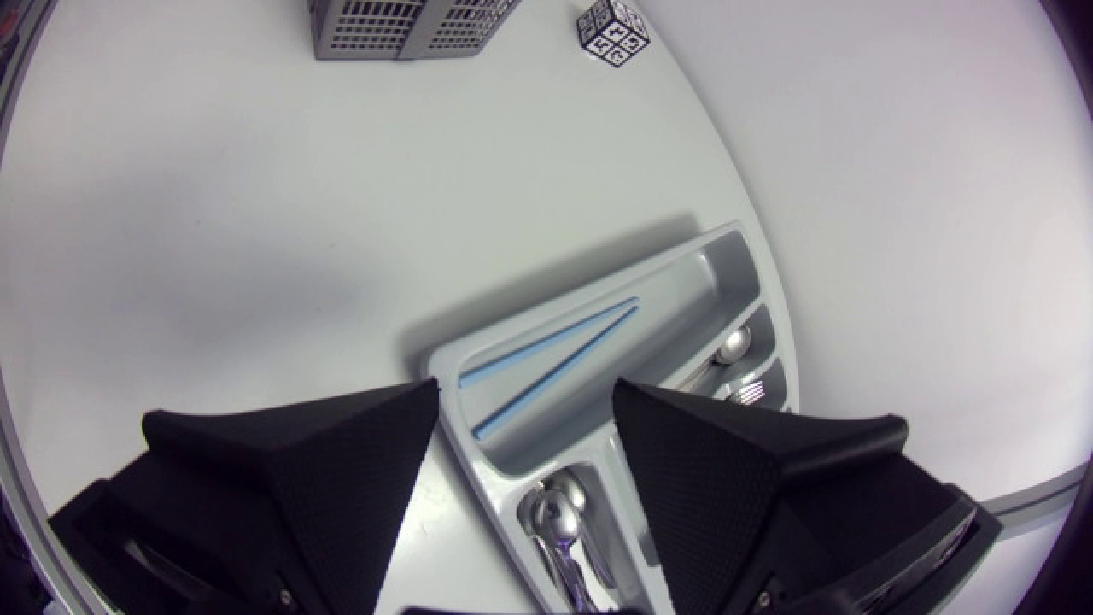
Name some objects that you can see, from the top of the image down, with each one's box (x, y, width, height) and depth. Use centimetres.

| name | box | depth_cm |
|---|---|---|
| black and white cube | [577, 0, 74, 67] | 36.8 |
| gray plastic basket | [309, 0, 210, 60] | 19.2 |
| gray cutlery tray | [425, 224, 364, 389] | 24.0 |
| silver metal spoon | [714, 325, 37, 39] | 37.3 |
| silver metal fork | [728, 379, 37, 26] | 37.6 |
| silver metal spoon | [545, 470, 72, 119] | 22.8 |
| silver metal spoon | [531, 489, 68, 124] | 22.0 |

